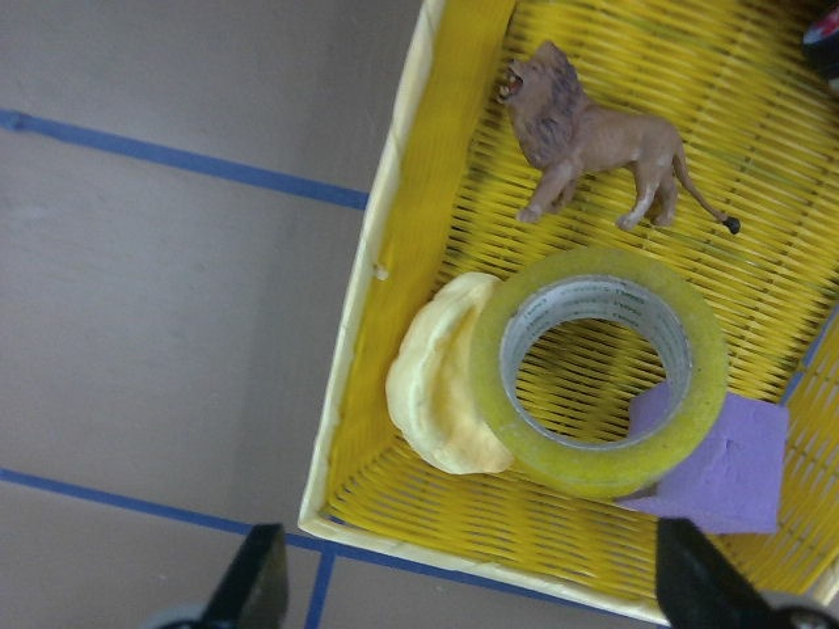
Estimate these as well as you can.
Could the gripper sweep through the whole left half of the photo and hit the tape?
Answer:
no
After a horizontal flip (left swapped with right), which half of the image would the tape be in, left or right?
Answer:
left
